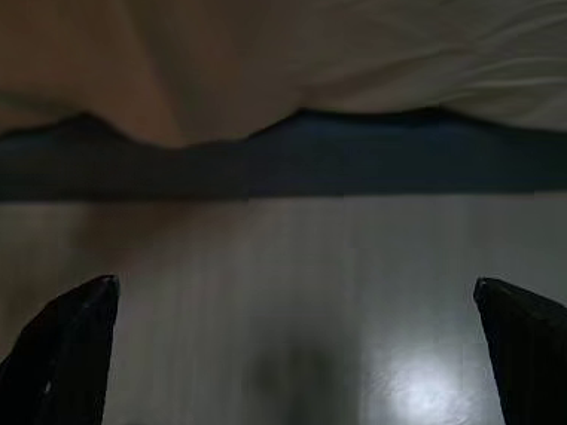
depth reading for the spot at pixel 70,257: 75.0 cm
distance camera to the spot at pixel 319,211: 70.8 cm
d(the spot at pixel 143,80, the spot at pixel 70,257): 38.7 cm
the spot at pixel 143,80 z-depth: 43.8 cm
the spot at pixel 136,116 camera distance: 49.1 cm
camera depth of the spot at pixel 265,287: 68.6 cm
